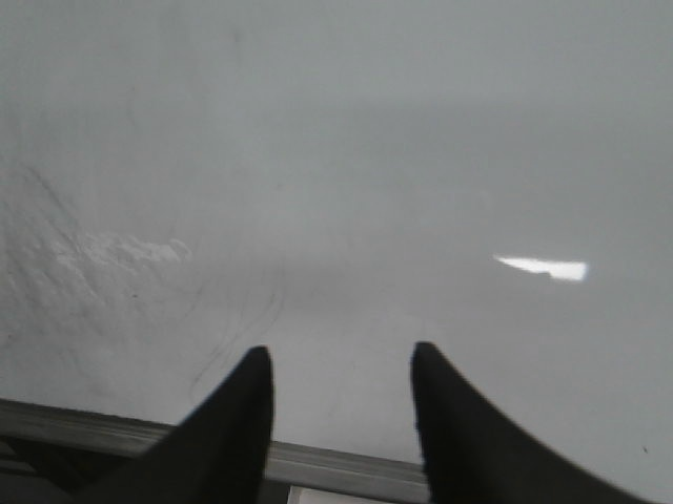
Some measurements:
For this image, determine the depth of the surface at (x=330, y=340).
Answer:
Maybe 256 mm.
From the camera, how far is the surface at (x=124, y=356)?
Answer:
282 mm, roughly.
Out of the surface at (x=133, y=121) and the surface at (x=542, y=188), which is closer in?
Answer:
It's the surface at (x=542, y=188).
Camera-to-surface at (x=289, y=294) range?
Answer:
That's 259 mm.
